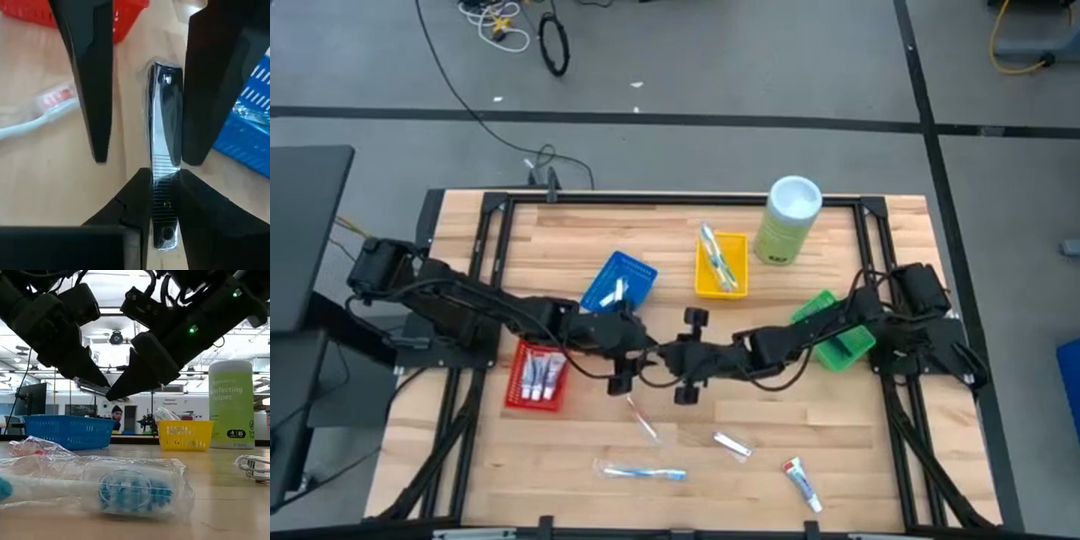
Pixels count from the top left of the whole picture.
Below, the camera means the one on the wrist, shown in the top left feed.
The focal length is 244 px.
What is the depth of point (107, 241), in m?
0.034
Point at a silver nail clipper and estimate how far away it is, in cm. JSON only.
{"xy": [164, 119], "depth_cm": 10.2}
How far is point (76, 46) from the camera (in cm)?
7.3
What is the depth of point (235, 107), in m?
0.258
